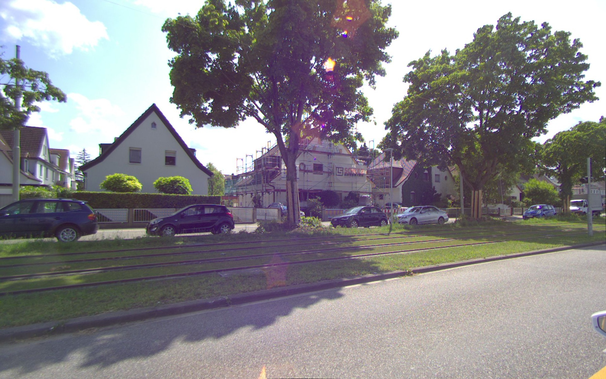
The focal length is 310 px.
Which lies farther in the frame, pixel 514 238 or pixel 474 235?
pixel 474 235

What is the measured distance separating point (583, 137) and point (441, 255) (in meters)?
32.3

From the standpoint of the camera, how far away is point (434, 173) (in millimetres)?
44244

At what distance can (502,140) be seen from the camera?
21.2 m

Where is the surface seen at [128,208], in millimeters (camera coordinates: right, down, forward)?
(-11092, 994, 19508)

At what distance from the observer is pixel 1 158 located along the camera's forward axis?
31055 millimetres

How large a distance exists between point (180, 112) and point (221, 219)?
5.29 m

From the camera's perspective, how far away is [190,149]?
2675cm

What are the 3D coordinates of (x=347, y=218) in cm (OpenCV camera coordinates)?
(251, 149, 1845)

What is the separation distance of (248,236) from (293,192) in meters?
4.76

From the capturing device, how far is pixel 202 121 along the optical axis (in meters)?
16.2

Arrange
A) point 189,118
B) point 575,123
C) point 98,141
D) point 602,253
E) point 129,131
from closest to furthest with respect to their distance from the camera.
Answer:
point 602,253 → point 189,118 → point 129,131 → point 98,141 → point 575,123

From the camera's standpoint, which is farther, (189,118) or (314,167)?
(314,167)

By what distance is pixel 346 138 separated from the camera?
1895cm

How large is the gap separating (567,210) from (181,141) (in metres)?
39.9

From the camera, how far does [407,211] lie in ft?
69.7

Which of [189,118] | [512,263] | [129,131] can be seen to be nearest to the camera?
[512,263]

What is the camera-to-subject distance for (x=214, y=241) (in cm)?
1133

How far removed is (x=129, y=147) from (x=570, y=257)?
90.4 ft

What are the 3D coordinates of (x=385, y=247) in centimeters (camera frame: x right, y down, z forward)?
(258, 172, 999)

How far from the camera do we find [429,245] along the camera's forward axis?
10.3m

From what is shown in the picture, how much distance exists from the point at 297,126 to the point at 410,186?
2707 centimetres

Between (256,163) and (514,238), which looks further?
(256,163)
